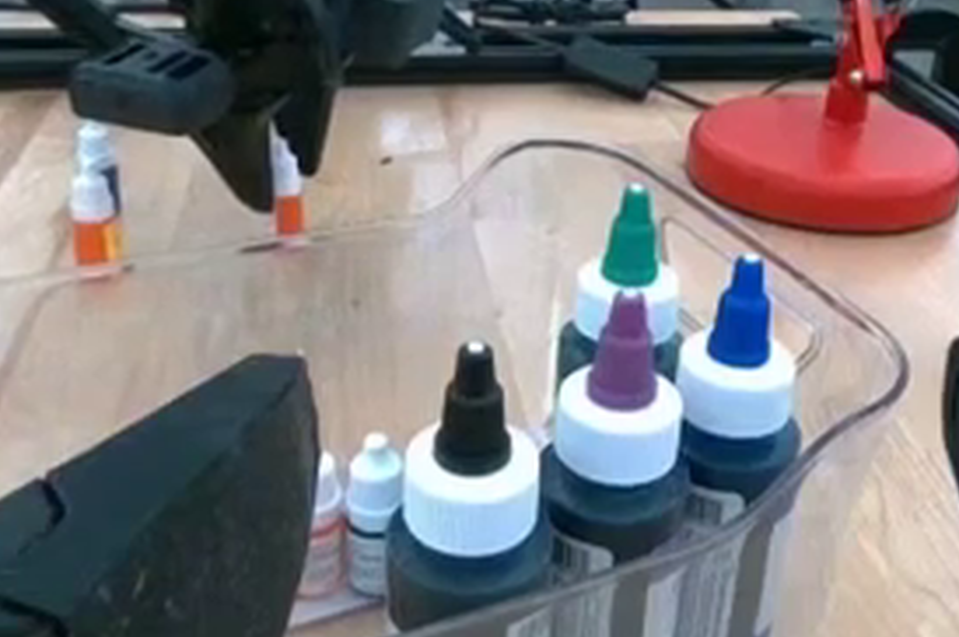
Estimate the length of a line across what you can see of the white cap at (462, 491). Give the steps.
Real size ≈ 2.7 cm
Edges: (404, 491), (537, 491)
Apparent size = 537 − 404 = 133 px
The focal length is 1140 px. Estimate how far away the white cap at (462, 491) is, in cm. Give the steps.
Distance from the camera = focal length × real size / apparent size = 1140 × 2.7 / 133 = 23.1 cm
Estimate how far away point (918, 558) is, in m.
0.351
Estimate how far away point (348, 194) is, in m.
0.584
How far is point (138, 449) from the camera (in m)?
0.079
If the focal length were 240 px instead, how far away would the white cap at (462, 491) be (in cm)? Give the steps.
Distance from the camera = focal length × real size / apparent size = 240 × 2.7 / 133 = 4.9 cm
